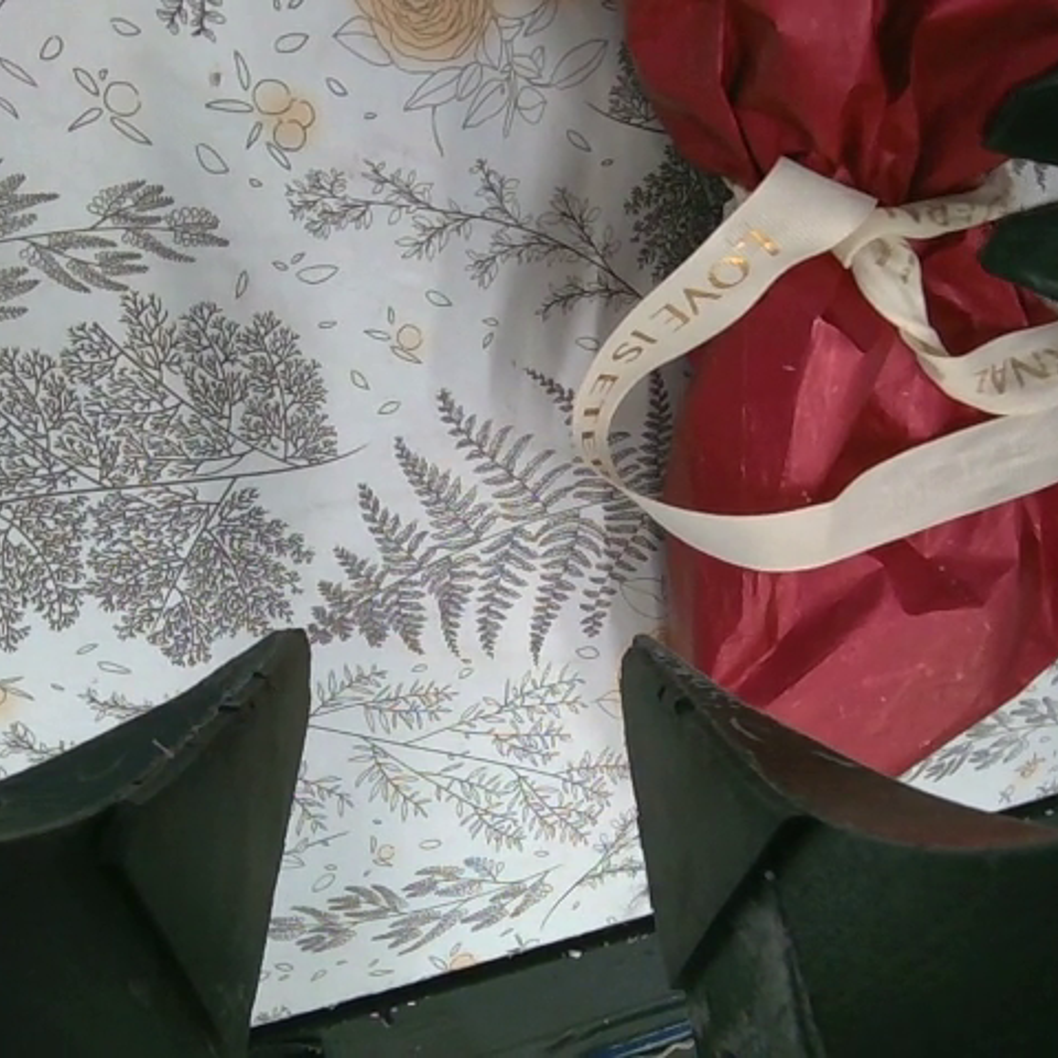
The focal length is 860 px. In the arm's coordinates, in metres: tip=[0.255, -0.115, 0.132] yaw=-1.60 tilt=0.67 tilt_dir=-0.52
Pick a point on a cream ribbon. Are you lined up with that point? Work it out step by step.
Cream ribbon: at (1039, 375)
Spot straight below the gripper: (325, 492)
Offset right in the image ≈ 0.180 m
Offset up in the image ≈ 0.039 m
Image right, in the arm's axes = (cos(yaw), sin(yaw)) = (cos(-1.60), sin(-1.60)) = (-0.029, -1.000)
Image up, in the arm's axes = (-sin(yaw), cos(yaw)) = (1.000, -0.029)
Move = offset right × image right + offset up × image up = 0.180 × (-0.029, -1.000) + 0.039 × (1.000, -0.029) = (0.034, -0.181) m
New position = tip + move = (0.255, -0.115) + (0.034, -0.181) = (0.289, -0.296) m
Distance to move = √(0.034² + (-0.181)²) = 0.184 m
Lined up (within 0.02 m)? 0.184 ≥ 0.02, so no
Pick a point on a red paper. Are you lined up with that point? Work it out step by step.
Red paper: at (878, 651)
Spot straight below the gripper: (325, 492)
Offset right in the image ≈ 0.153 m
Offset up in the image ≈ -0.045 m
Image right, in the arm's axes = (cos(yaw), sin(yaw)) = (cos(-1.60), sin(-1.60)) = (-0.029, -1.000)
Image up, in the arm's axes = (-sin(yaw), cos(yaw)) = (1.000, -0.029)
Move = offset right × image right + offset up × image up = 0.153 × (-0.029, -1.000) + (-0.045) × (1.000, -0.029) = (-0.049, -0.152) m
New position = tip + move = (0.255, -0.115) + (-0.049, -0.152) = (0.206, -0.267) m
Distance to move = √((-0.049)² + (-0.152)²) = 0.160 m
Lined up (within 0.02 m)? 0.160 ≥ 0.02, so no
